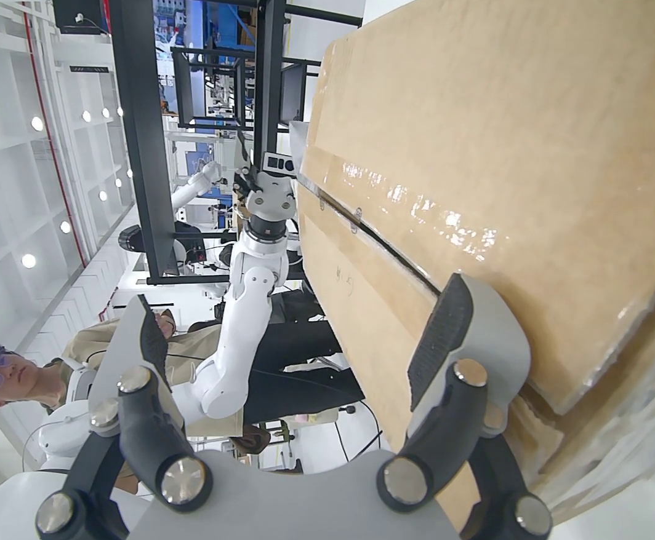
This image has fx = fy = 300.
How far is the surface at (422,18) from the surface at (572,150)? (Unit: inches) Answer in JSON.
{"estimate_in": 4.1}
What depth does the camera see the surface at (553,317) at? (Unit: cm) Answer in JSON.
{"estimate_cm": 8.1}
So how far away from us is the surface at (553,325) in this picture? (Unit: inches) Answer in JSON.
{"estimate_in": 3.2}
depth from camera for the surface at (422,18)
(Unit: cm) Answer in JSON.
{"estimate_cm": 13.1}
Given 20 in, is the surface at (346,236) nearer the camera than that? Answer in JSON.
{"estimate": true}
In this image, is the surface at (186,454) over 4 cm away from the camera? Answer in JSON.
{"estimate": true}
